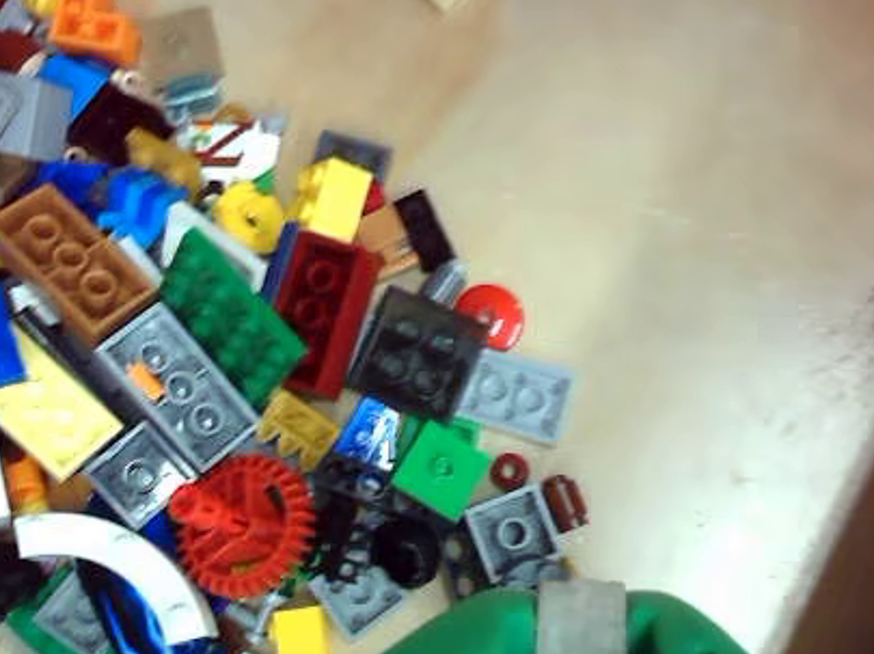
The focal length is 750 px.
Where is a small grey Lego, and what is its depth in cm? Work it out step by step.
Pixel: (577, 633)
Endpoints: (538, 635), (626, 635)
Span in the image = 626 - 538 = 88 px
Real span: about 1.4 cm
Distance from the camera = focal length * real span / span in the image = 750 * 1.4 / 88 = 11.9 cm
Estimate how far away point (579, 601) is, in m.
0.119
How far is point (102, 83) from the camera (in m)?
0.190
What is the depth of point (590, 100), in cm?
20.0
